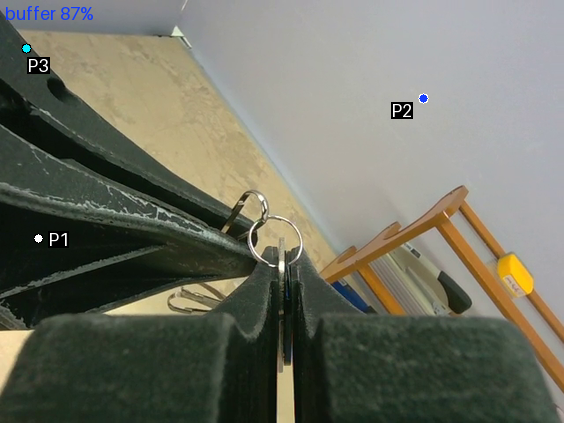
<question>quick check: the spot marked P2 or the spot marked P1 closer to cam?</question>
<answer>spot marked P1</answer>
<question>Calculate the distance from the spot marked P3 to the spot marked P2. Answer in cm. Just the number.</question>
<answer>56.8</answer>
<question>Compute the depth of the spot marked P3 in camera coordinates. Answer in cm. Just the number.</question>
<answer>9.2</answer>
